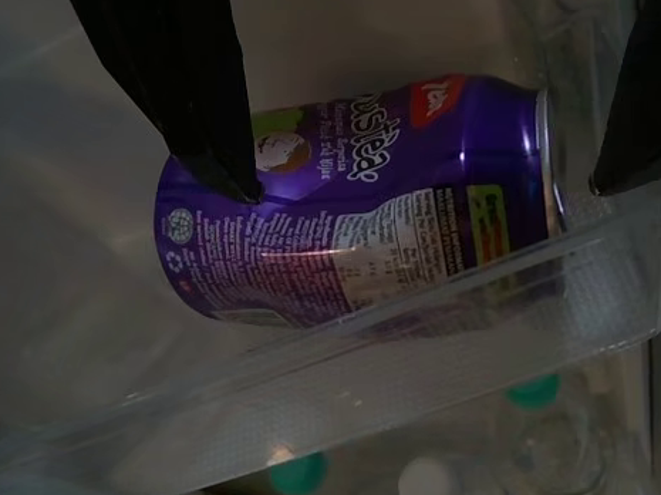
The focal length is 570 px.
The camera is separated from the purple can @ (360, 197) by 125 mm.
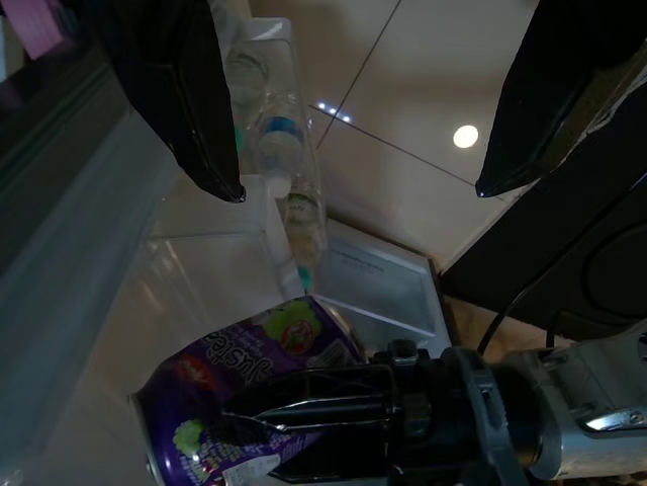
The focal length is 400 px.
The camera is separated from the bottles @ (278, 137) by 432 mm.
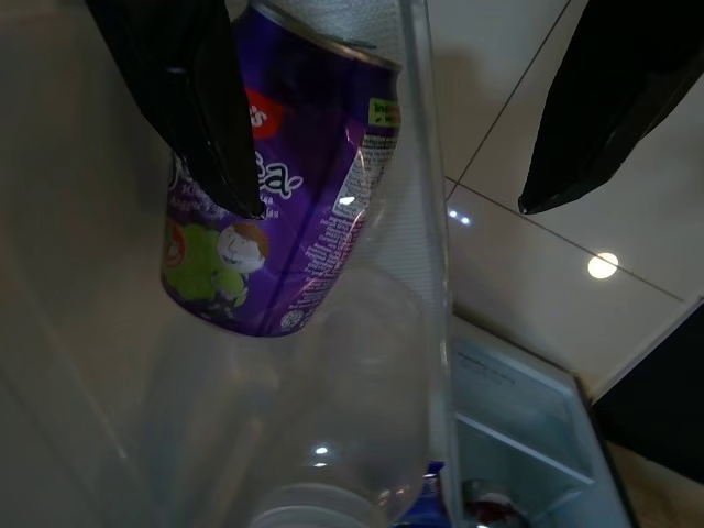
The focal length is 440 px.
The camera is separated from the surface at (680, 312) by 762 mm.
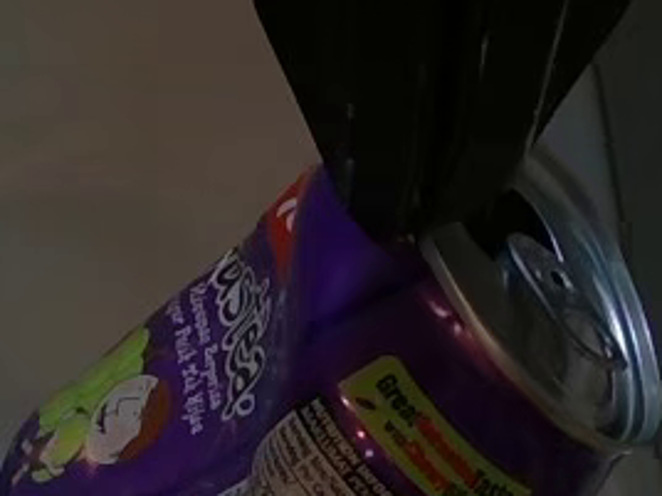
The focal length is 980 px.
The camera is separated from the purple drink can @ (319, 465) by 108 mm.
